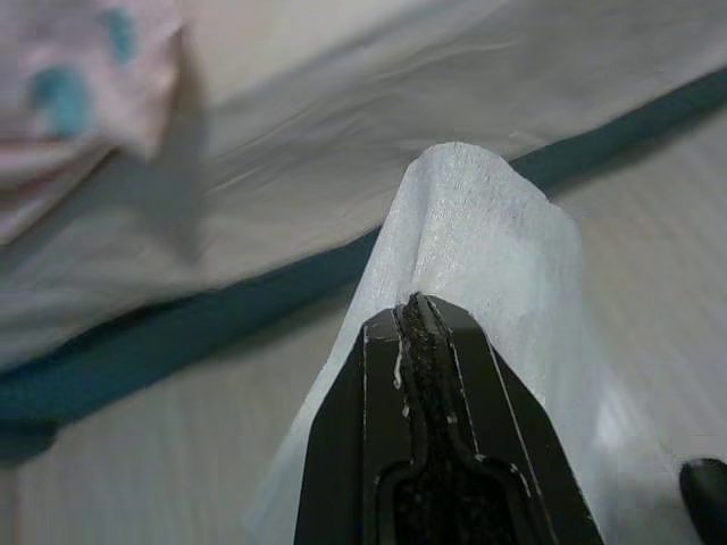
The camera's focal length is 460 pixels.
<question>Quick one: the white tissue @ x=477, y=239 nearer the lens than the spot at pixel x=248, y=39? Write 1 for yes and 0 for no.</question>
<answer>1</answer>
